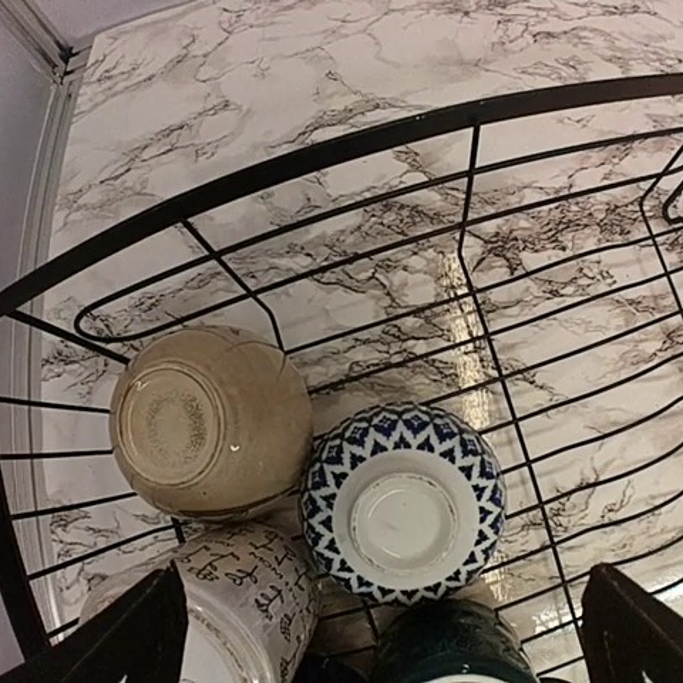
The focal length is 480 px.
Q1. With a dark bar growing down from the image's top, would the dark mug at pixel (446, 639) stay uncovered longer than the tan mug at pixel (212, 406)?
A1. yes

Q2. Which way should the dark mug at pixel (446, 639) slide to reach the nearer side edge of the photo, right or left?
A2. right

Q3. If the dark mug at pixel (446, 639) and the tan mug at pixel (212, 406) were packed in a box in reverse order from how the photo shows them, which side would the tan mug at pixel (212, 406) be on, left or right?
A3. right

